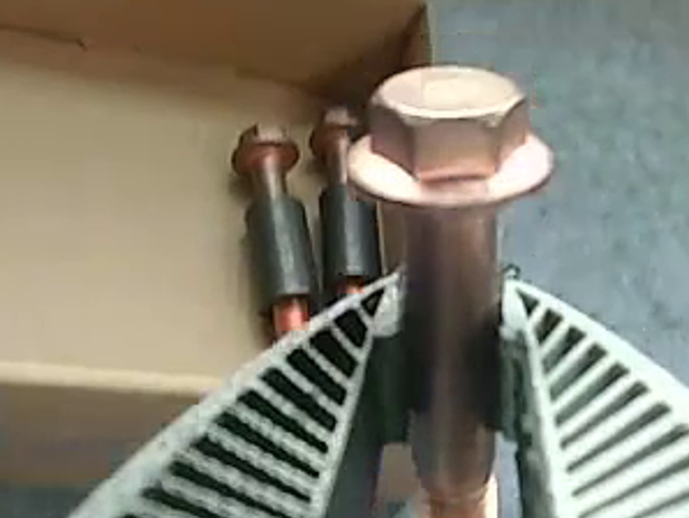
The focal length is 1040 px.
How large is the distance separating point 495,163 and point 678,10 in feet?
1.347

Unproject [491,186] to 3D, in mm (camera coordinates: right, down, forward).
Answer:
(15, -8, 109)

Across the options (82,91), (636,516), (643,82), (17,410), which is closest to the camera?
(636,516)

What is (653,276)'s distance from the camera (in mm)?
366

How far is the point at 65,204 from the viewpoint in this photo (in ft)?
1.034

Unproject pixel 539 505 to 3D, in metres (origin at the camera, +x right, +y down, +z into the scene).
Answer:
(0.018, 0.022, 0.096)

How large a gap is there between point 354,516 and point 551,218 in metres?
0.277

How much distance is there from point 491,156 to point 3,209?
22.8cm

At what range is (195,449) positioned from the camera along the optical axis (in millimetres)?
103

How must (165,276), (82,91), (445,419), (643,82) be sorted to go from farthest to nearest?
(643,82) → (82,91) → (165,276) → (445,419)

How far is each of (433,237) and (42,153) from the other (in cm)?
23.3

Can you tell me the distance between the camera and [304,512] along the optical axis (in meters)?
0.095

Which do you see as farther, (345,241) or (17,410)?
(345,241)

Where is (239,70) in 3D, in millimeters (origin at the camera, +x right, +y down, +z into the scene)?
(-36, -64, 356)

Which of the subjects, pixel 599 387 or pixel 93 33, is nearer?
pixel 599 387

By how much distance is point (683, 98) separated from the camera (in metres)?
0.436

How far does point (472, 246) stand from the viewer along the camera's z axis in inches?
4.47

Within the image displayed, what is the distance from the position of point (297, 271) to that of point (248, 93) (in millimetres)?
85

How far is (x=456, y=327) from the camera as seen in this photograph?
4.67 inches

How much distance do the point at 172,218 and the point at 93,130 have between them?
0.128ft

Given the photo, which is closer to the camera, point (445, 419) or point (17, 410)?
point (445, 419)

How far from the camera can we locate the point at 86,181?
321 mm

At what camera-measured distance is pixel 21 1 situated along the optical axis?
1.084 ft
